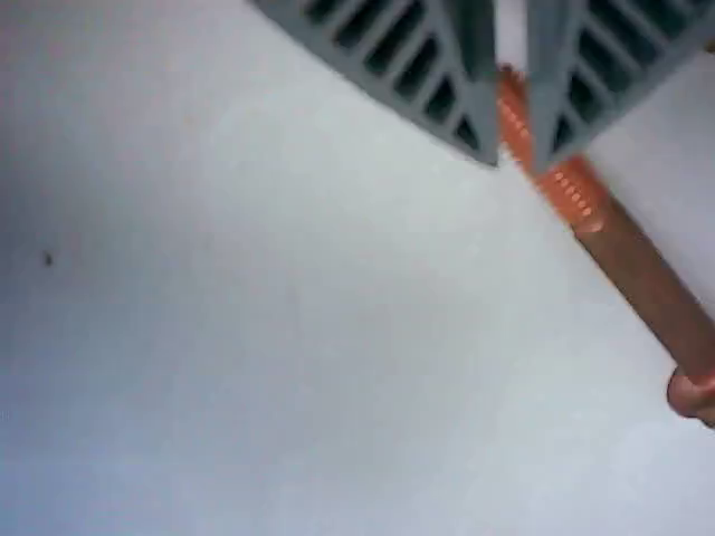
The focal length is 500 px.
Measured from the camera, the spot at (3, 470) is 164 mm away.
